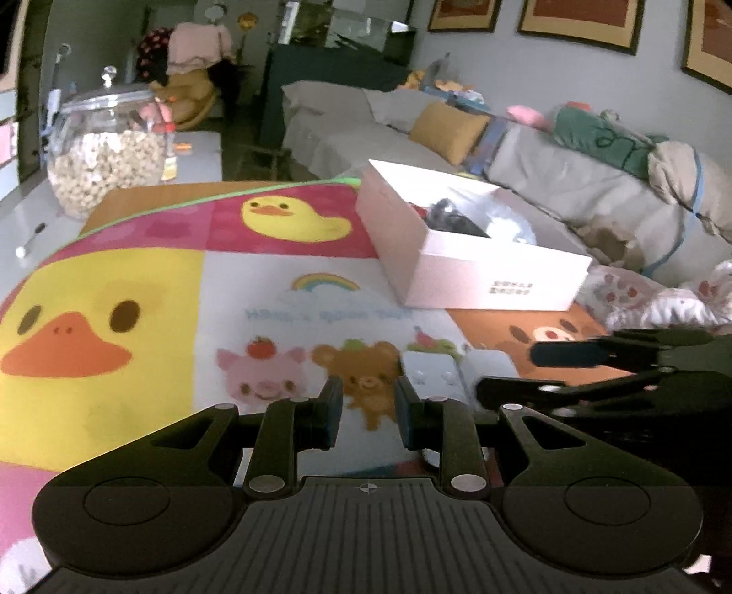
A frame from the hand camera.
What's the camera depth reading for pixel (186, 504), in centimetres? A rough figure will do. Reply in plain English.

Maybe 5 centimeters.

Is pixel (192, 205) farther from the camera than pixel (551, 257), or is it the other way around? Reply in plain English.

Pixel (192, 205) is deeper.

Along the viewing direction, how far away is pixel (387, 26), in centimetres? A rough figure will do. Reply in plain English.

Depth: 201 centimeters.

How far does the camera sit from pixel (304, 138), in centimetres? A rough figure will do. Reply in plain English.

153 centimeters, roughly.

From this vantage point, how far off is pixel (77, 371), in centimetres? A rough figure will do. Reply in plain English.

Depth: 14 centimeters.

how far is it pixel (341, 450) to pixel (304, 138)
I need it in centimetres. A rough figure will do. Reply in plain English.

Around 165 centimeters, point to point.

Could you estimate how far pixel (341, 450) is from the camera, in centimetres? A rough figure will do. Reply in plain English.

Around 16 centimeters.

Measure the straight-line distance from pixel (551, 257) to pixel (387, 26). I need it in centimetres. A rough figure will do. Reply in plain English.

That's roughly 271 centimeters.

